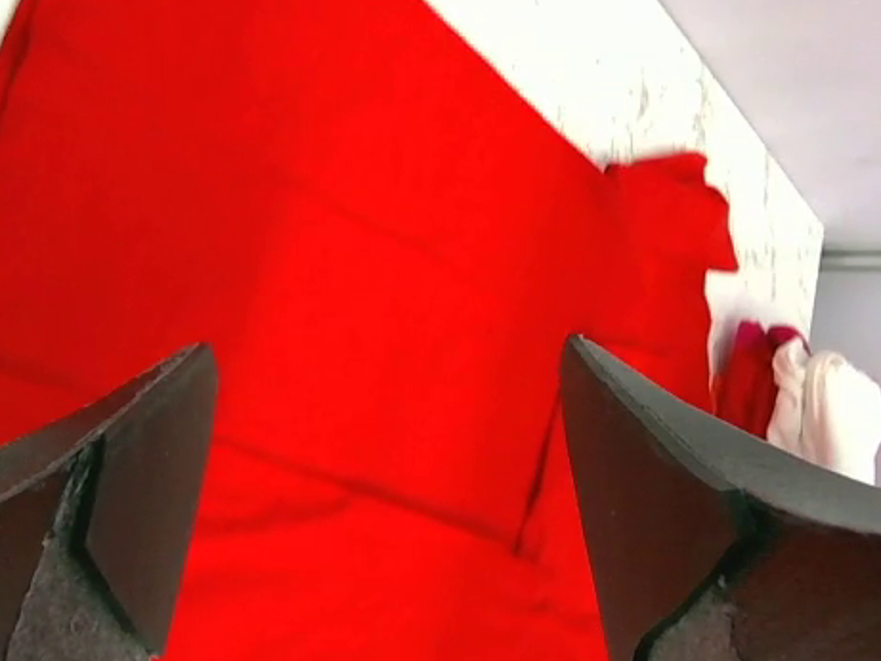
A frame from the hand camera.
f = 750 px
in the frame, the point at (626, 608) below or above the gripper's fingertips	below
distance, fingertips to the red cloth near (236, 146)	193 mm
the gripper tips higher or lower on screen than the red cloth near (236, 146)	lower
